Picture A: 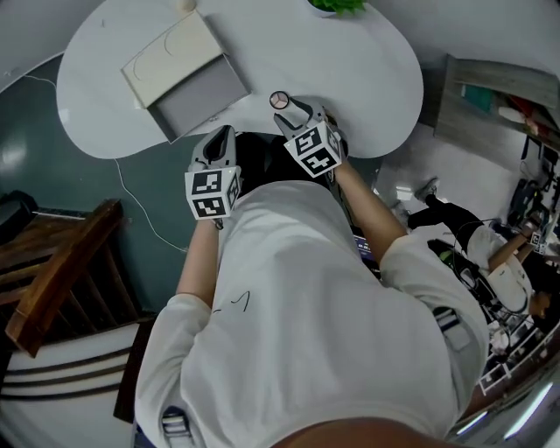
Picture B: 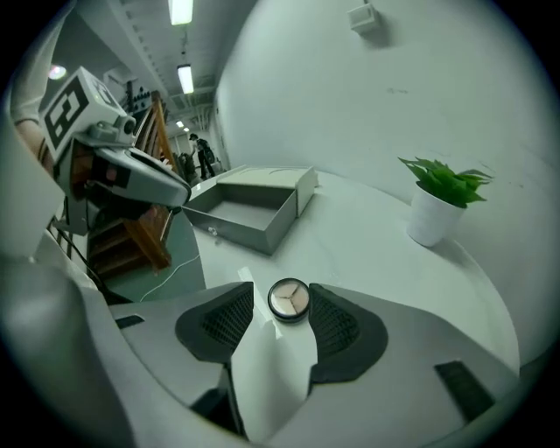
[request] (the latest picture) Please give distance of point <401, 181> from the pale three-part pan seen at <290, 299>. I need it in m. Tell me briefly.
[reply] Roughly 0.438 m.
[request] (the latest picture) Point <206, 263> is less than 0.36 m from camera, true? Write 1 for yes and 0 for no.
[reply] 1
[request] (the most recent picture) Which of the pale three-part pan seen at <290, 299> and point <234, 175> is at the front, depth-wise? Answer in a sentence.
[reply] The closer one is the pale three-part pan seen at <290, 299>.
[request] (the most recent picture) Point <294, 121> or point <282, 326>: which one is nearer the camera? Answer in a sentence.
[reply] That would be point <282, 326>.
